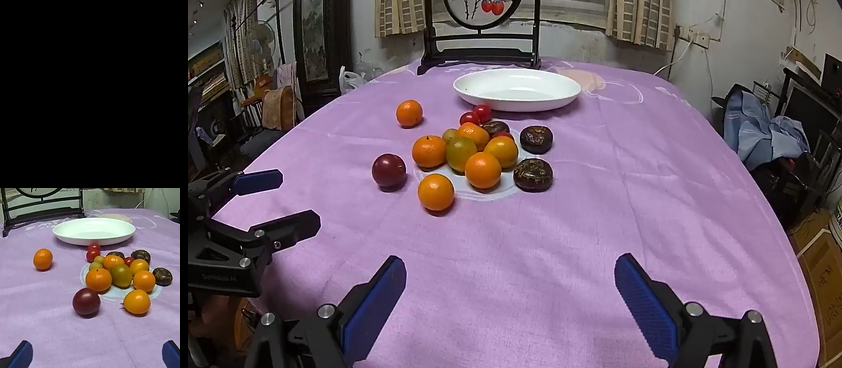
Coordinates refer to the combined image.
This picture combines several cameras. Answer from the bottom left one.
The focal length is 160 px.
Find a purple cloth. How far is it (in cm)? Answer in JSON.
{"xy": [97, 364], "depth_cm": 16.5}
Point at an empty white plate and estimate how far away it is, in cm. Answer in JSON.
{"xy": [94, 230], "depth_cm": 51.0}
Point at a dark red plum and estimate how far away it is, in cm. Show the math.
Pixel: (86, 302)
Edge pixels: (73, 296), (99, 309)
Span in pixels = √((99 − 73)² + (309 − 296)²) = 29 px
Physical span ≈ 3.9 cm
Depth = focal length × physical span / span in pixels = 160 × 3.9 / 29 = 21.5 cm
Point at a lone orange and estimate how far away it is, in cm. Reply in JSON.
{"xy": [43, 259], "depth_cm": 30.5}
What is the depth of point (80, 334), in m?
0.201
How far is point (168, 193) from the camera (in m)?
1.187
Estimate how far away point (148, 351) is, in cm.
17.5
